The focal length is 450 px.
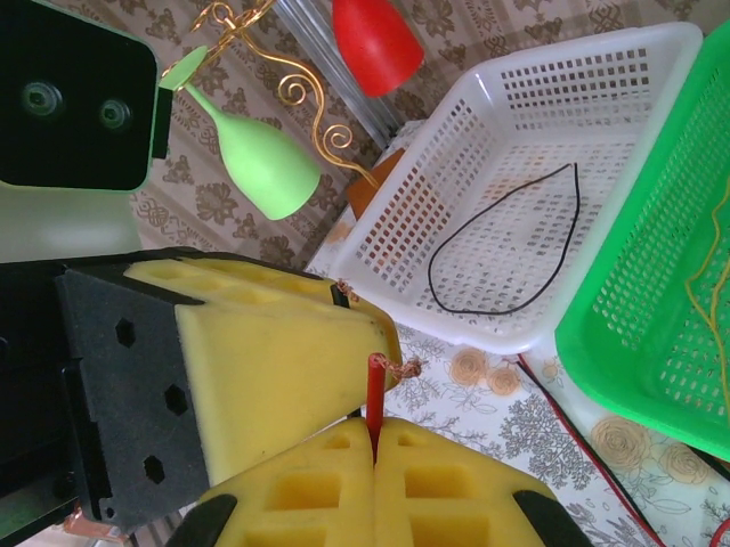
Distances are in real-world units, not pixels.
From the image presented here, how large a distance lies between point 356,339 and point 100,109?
0.091 m

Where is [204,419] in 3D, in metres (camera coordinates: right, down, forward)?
(-0.029, 0.026, 0.079)

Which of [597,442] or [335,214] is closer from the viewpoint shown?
[597,442]

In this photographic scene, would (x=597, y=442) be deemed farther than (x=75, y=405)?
Yes

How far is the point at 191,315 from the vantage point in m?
0.079

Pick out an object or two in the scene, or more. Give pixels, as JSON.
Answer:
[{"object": "red wire", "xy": [375, 397]}]

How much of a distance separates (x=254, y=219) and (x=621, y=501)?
2.027 ft

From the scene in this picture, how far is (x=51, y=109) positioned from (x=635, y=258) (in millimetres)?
358

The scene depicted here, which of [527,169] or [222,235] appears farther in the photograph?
[222,235]

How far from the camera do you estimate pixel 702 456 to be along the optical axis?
11.63 inches

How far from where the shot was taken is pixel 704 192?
1.227ft

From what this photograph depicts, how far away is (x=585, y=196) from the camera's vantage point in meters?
0.468

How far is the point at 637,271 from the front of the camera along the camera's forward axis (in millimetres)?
334

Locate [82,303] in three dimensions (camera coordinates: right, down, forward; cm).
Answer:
(-6.2, 0.7, 9.6)

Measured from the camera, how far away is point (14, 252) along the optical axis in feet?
0.358

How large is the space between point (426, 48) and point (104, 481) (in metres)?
0.692

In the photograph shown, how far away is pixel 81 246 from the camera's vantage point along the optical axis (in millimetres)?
122

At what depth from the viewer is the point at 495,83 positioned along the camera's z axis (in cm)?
54.9
